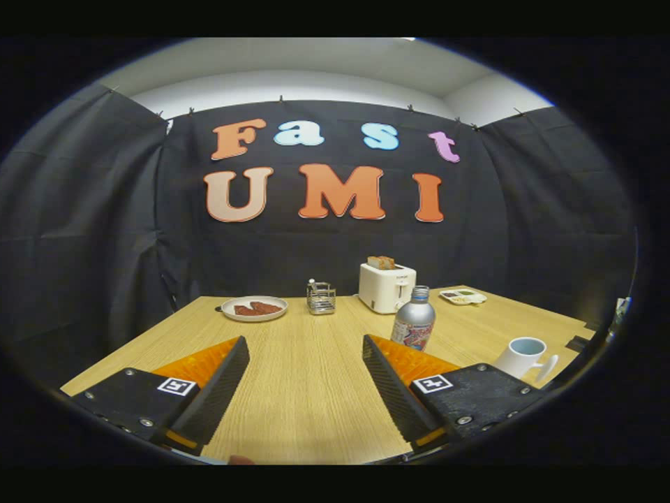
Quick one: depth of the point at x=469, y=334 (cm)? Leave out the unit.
44
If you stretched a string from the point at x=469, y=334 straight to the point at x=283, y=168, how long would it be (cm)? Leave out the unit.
81
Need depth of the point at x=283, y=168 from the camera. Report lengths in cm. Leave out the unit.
75
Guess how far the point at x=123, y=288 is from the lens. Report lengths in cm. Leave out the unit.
53
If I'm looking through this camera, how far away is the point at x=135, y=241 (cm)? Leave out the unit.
59
